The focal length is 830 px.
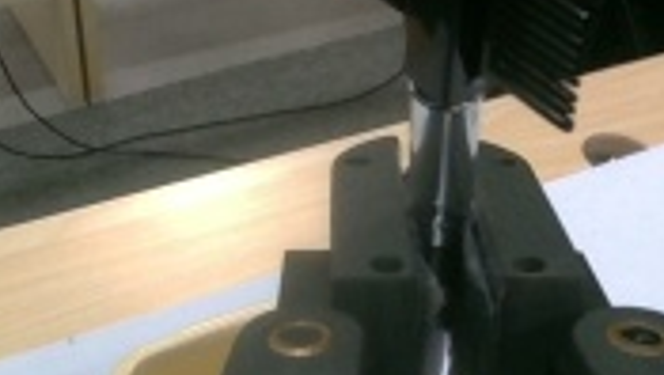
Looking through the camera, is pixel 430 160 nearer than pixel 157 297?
Yes

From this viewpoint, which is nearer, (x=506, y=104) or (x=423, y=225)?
(x=423, y=225)

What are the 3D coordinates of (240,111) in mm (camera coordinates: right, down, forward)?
(-180, -152, 1636)

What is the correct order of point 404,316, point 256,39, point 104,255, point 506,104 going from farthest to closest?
point 256,39 > point 506,104 > point 104,255 > point 404,316

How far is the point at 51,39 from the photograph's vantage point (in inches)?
58.51

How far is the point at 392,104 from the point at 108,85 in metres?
0.57

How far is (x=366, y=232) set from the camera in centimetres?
8.6

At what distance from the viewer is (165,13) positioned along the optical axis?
65.70 inches

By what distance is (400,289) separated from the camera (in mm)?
78

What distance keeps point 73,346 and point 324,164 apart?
191mm

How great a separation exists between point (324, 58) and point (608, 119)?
130.0 cm

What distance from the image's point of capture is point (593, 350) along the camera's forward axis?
6.9cm

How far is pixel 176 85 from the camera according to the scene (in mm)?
1674

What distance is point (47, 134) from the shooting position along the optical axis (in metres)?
1.52

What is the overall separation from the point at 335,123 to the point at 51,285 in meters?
1.27

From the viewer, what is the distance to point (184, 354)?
22.4 cm

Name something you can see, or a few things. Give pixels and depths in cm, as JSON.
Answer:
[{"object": "thin black brush", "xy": [449, 195], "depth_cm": 8.7}]

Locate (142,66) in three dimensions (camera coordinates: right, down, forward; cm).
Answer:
(-39.2, -25.2, 170.2)
